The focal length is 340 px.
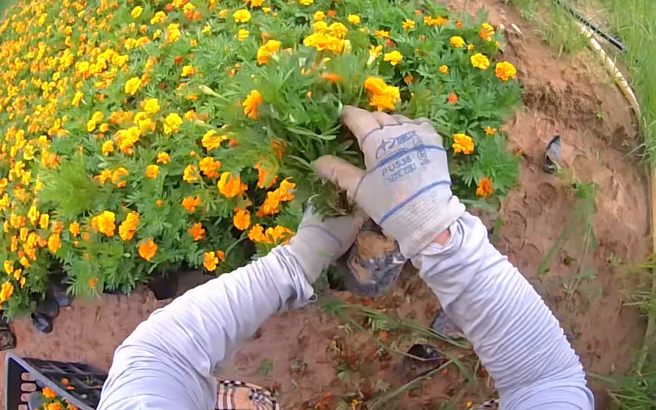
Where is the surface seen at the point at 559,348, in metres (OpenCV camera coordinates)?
(0.212, 0.132, 0.238)

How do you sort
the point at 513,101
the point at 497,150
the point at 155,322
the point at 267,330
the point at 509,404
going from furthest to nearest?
the point at 267,330
the point at 513,101
the point at 497,150
the point at 155,322
the point at 509,404

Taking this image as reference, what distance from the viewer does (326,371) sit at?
646 mm

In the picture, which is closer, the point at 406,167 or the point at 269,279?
the point at 406,167

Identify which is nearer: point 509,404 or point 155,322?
point 509,404

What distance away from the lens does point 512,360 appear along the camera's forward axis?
25.5cm

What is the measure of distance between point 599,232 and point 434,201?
75.2 cm

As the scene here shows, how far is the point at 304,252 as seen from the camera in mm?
368

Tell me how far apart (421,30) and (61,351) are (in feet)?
4.337

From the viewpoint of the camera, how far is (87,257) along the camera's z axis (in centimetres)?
52.2

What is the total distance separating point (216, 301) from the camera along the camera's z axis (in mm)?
324

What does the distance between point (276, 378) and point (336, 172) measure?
54.3 cm

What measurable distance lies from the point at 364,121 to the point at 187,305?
0.248 m

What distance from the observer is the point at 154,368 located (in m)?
0.250

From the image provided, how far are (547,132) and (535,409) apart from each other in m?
0.804

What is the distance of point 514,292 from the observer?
255mm

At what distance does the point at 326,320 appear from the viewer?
69.8 centimetres

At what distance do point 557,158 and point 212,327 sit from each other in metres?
0.856

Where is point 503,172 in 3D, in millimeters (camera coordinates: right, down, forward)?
(268, -49, 469)

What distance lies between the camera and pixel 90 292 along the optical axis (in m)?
0.791

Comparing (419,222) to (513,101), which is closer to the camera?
(419,222)

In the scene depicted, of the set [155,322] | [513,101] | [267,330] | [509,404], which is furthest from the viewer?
[267,330]

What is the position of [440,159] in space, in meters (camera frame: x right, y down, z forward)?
(0.096, -0.039, 0.277)
